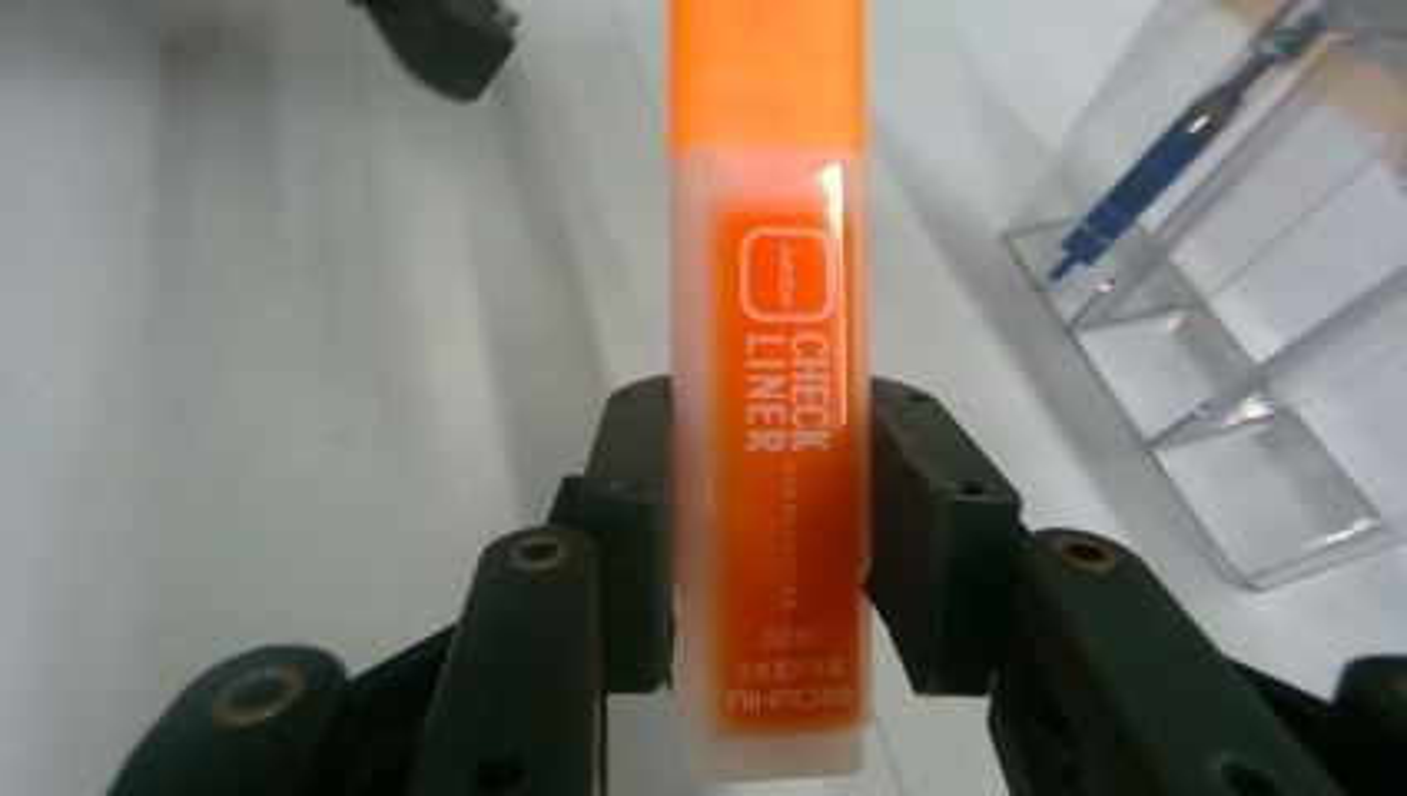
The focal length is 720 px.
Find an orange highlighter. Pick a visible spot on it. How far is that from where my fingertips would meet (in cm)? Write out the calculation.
Where the fingertips would meet: at (759, 439), depth ≈ 11.2 cm
Orange highlighter: at (764, 58), depth ≈ 8.1 cm
Forward = object depth − fingertip depth = 8.1 − 11.2 = -3.1 cm
Right of the fingertips ≈ -0.2 cm
Down from the fingertips ≈ -4.5 cm
Straight-line distance = √(forward² + right² + down²) = √((-3.1)² + (-0.2)² + (-4.5)²) = 5.5 cm
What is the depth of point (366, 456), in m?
0.169
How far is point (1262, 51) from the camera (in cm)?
15.2
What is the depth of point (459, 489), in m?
0.168
